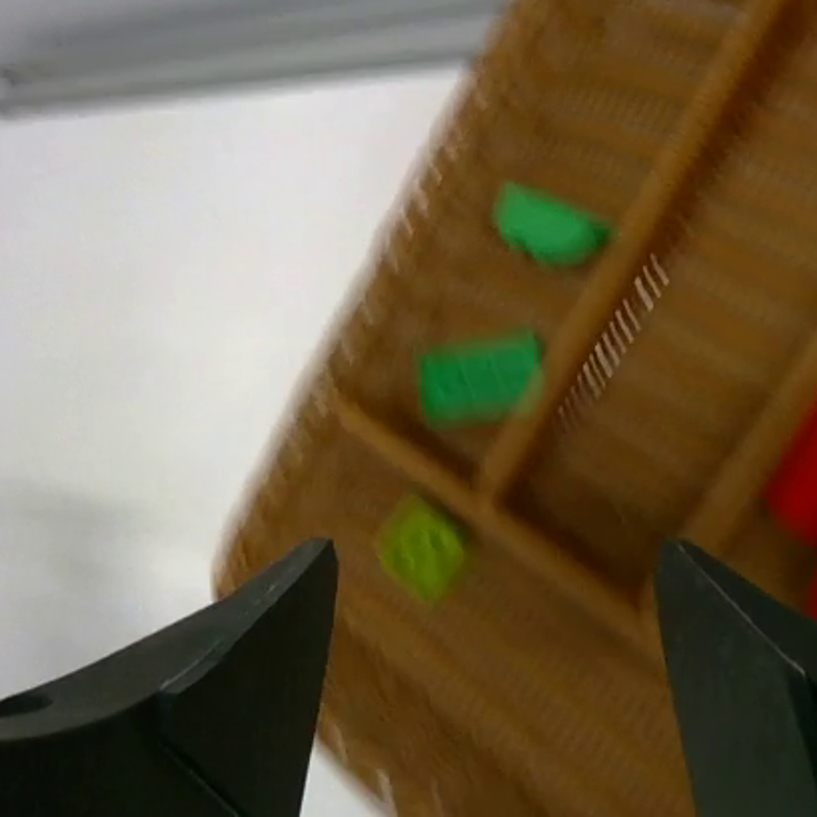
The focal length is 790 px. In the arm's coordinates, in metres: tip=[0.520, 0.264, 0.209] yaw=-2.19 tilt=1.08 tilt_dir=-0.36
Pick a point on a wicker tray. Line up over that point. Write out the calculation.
Wicker tray: at (770, 118)
Going straight down, the gripper lands at: (711, 566)
Error right in the image ≈ 0.038 m
Error up in the image ≈ 0.188 m
Image right, in the arm's axes = (cos(yaw), sin(yaw)) = (cos(-2.19), sin(-2.19)) = (-0.580, -0.814)
Image up, in the arm's axes = (-sin(yaw), cos(yaw)) = (0.814, -0.580)
Move = error right × image right + error up × image up = 0.038 × (-0.580, -0.814) + 0.188 × (0.814, -0.580) = (0.131, -0.140) m
Target = tip + move = (0.520, 0.264) + (0.131, -0.140) = (0.651, 0.124) m
Distance to move = √(0.131² + (-0.140)²) = 0.192 m
Lined up already (within 0.02 m)? 0.192 ≥ 0.02, so no
